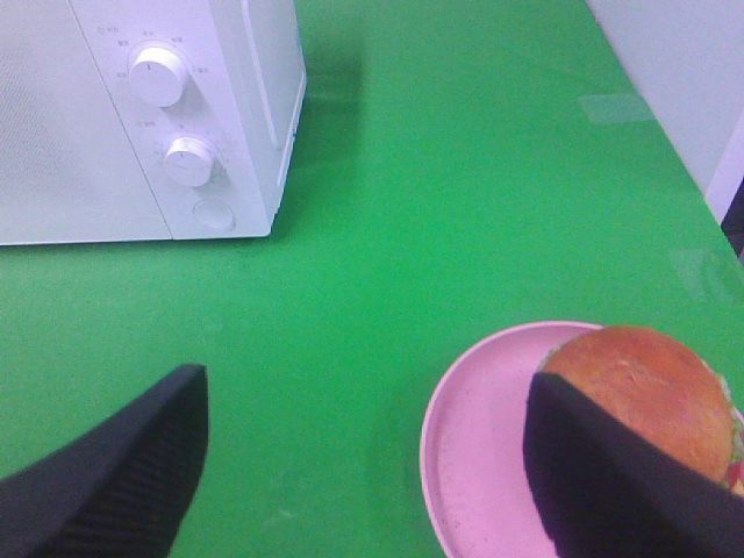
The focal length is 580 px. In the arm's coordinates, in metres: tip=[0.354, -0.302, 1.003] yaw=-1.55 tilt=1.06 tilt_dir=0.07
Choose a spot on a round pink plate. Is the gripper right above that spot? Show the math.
Round pink plate: at (484, 516)
Spot straight below the gripper: below the picture
Error right in the picture ≈ 0.053 m
Error up in the picture ≈ 0.054 m
Picture right, in the arm's axes = (cos(yaw), sin(yaw)) = (cos(-1.55), sin(-1.55)) = (0.021, -1.000)
Picture up, in the arm's axes = (-sin(yaw), cos(yaw)) = (1.000, 0.021)
Move = error right × picture right + error up × picture up = 0.053 × (0.021, -1.000) + 0.054 × (1.000, 0.021) = (0.055, -0.052) m
Target = tip + move = (0.354, -0.302) + (0.055, -0.052) = (0.409, -0.354) m
Length of the move = √(0.055² + (-0.052)²) = 0.076 m
Lined up (within 0.02 m)? 0.076 ≥ 0.02, so no
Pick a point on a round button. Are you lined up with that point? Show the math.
Round button: at (158, 74)
Spot straight below the gripper: below the picture
Error right in the picture ≈ -0.152 m
Error up in the picture ≈ 0.307 m
Picture right, in the arm's axes = (cos(yaw), sin(yaw)) = (cos(-1.55), sin(-1.55)) = (0.021, -1.000)
Picture up, in the arm's axes = (-sin(yaw), cos(yaw)) = (1.000, 0.021)
Move = error right × picture right + error up × picture up = -0.152 × (0.021, -1.000) + 0.307 × (1.000, 0.021) = (0.304, 0.158) m
Target = tip + move = (0.354, -0.302) + (0.304, 0.158) = (0.658, -0.144) m
Length of the move = √(0.304² + 0.158²) = 0.343 m
Lined up (within 0.02 m)? 0.343 ≥ 0.02, so no
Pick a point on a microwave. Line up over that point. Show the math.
Microwave: at (151, 111)
Spot straight below the gripper: below the picture
Error right in the picture ≈ -0.174 m
Error up in the picture ≈ 0.323 m
Picture right, in the arm's axes = (cos(yaw), sin(yaw)) = (cos(-1.55), sin(-1.55)) = (0.021, -1.000)
Picture up, in the arm's axes = (-sin(yaw), cos(yaw)) = (1.000, 0.021)
Move = error right × picture right + error up × picture up = -0.174 × (0.021, -1.000) + 0.323 × (1.000, 0.021) = (0.319, 0.181) m
Target = tip + move = (0.354, -0.302) + (0.319, 0.181) = (0.673, -0.121) m
Length of the move = √(0.319² + 0.181²) = 0.367 m
Lined up before moving (within 0.02 m)? 0.367 ≥ 0.02, so no
